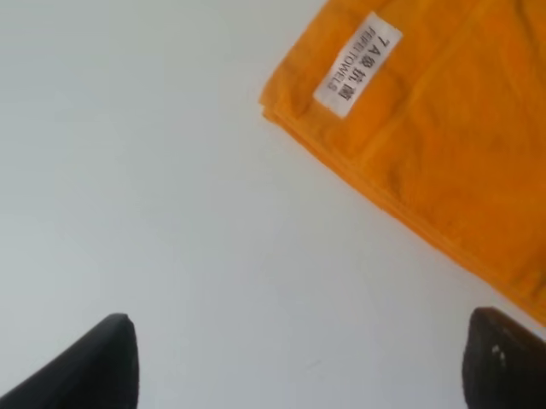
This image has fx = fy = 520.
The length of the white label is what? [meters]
0.078

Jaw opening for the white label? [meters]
0.031

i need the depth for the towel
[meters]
0.383

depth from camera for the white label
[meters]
0.390

